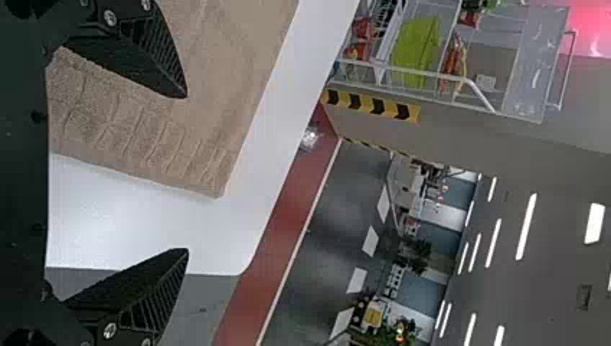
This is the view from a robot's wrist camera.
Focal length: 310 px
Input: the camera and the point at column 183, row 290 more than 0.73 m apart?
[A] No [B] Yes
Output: B
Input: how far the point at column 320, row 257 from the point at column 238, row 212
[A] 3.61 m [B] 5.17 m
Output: A
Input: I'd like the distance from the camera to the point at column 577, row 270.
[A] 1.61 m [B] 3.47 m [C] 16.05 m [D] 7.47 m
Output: B
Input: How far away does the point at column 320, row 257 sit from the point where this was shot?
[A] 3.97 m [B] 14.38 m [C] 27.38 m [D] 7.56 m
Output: A
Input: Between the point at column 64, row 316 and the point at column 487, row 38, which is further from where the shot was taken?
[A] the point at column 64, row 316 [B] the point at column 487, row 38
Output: B
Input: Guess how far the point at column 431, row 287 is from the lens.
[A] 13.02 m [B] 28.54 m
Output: A
